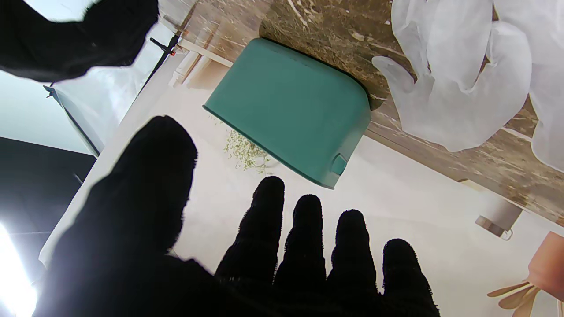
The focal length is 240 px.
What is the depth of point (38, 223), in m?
2.425
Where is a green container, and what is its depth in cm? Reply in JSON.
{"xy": [291, 102], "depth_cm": 33.5}
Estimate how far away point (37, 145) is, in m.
2.556
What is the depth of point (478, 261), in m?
0.470
